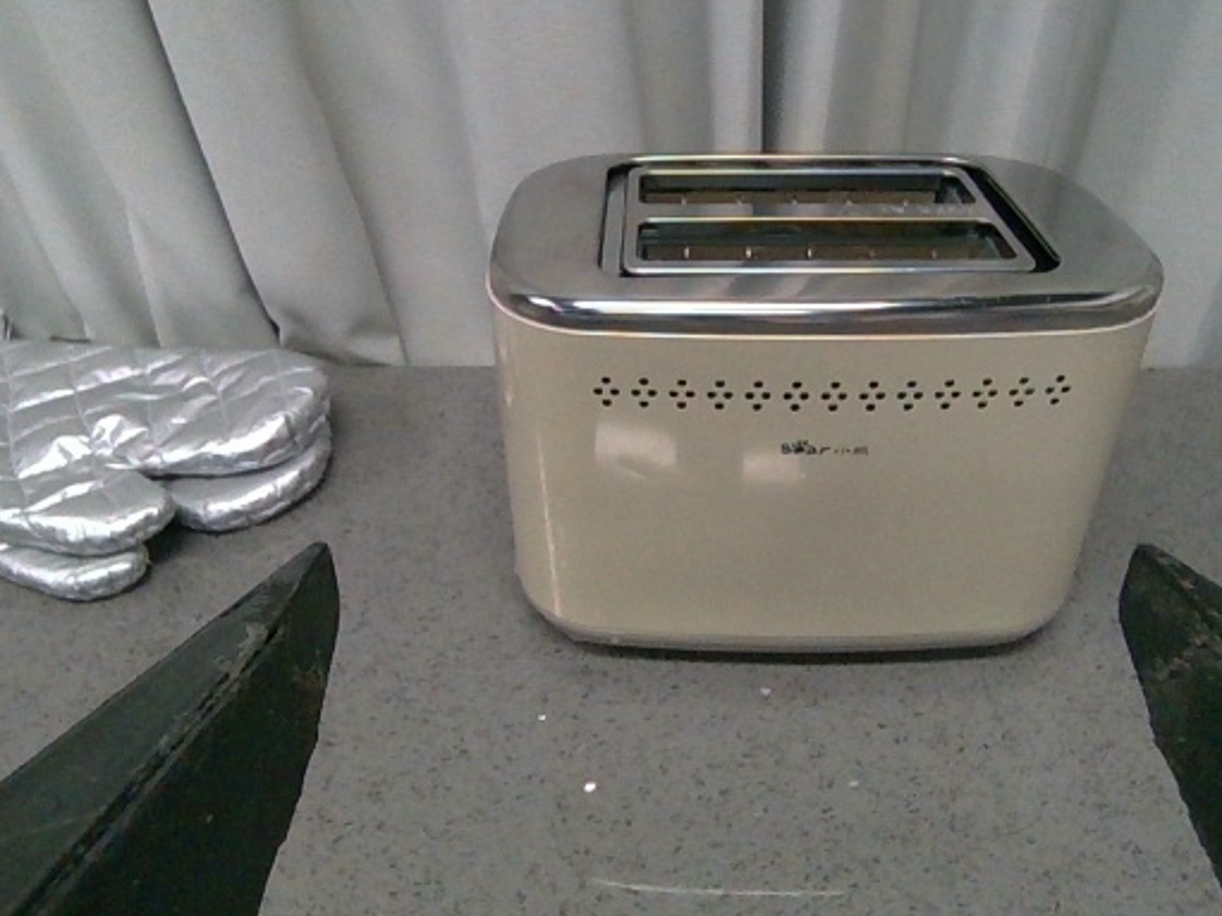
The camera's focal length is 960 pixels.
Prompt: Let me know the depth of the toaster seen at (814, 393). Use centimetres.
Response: 33.7 cm

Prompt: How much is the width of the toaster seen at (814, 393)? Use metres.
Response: 0.230 m

